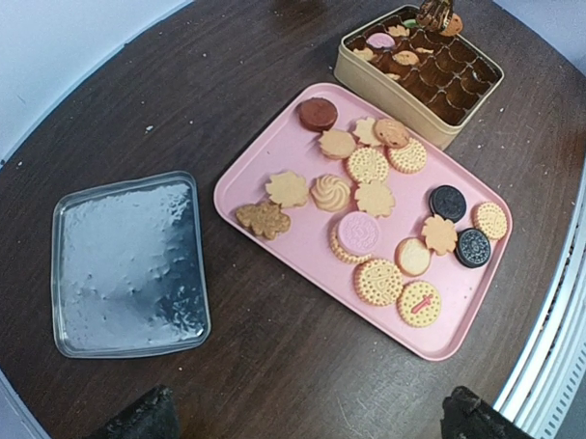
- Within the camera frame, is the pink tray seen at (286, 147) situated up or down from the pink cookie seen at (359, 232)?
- Up.
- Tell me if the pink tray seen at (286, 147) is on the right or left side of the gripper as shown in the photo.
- Left.
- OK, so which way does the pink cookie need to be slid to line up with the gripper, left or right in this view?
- Left.
